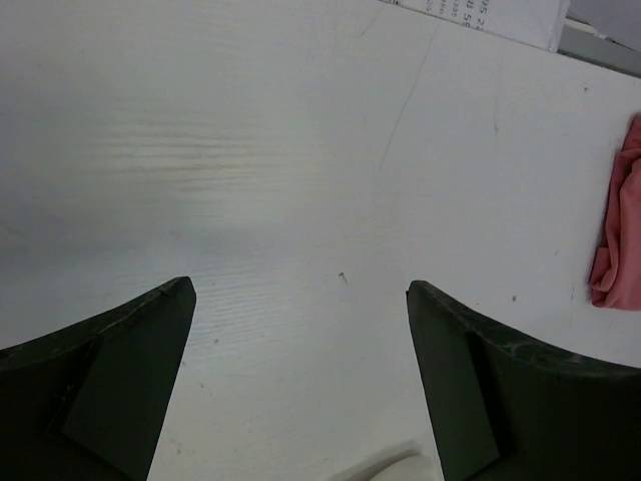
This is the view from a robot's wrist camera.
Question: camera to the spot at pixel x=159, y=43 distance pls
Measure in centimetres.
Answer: 18.1 centimetres

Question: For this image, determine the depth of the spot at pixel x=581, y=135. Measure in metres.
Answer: 0.374 metres

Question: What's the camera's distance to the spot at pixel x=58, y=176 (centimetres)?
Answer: 17.2 centimetres

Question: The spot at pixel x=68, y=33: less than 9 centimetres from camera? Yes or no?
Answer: no

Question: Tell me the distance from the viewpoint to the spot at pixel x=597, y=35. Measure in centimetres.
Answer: 38.5 centimetres

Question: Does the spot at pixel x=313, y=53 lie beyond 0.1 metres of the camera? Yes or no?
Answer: yes

